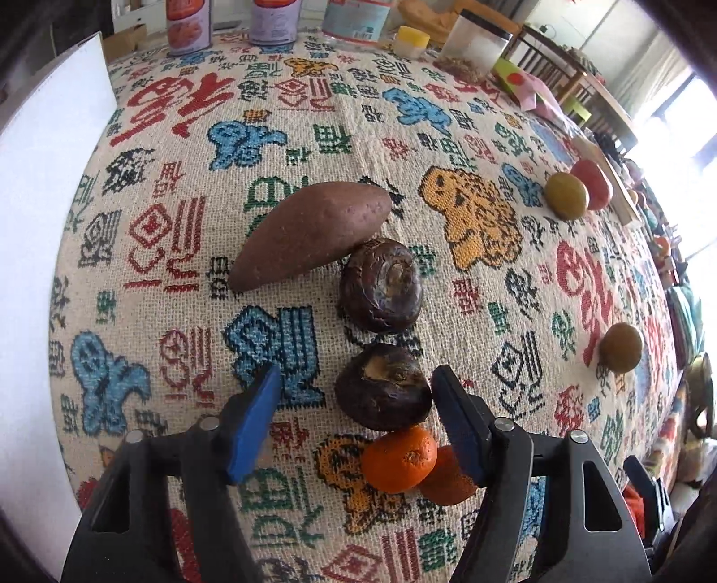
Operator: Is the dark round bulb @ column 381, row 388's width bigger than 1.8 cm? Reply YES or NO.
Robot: YES
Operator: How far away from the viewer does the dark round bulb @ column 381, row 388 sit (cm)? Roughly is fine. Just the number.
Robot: 10
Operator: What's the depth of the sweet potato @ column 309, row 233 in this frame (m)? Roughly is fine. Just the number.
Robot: 0.12
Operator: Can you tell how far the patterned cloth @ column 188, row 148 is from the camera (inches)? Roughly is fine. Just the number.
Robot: 6
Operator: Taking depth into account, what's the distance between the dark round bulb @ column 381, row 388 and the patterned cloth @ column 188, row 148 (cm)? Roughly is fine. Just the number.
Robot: 20
